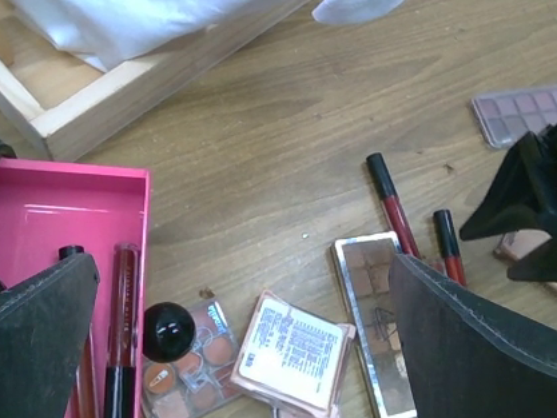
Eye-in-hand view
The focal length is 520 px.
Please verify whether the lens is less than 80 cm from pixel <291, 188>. Yes.
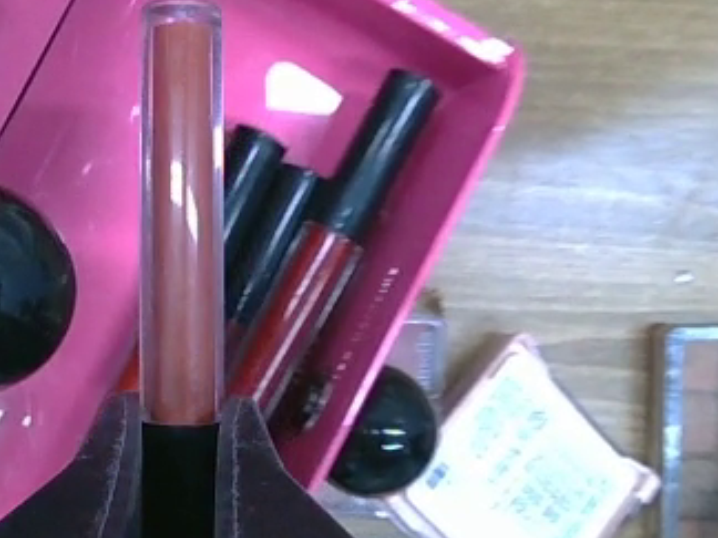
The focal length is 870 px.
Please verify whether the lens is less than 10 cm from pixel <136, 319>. No.
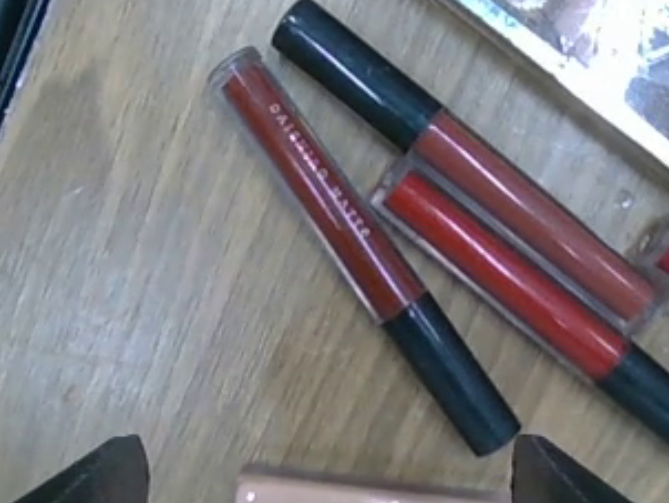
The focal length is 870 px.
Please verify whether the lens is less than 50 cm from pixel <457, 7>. Yes.
